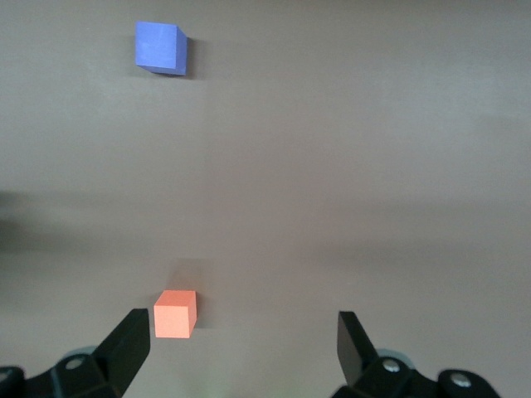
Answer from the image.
gripper opening for the orange block at 176,315: 7.9 cm.
camera-to-purple block at 159,47 distance: 46.4 cm.
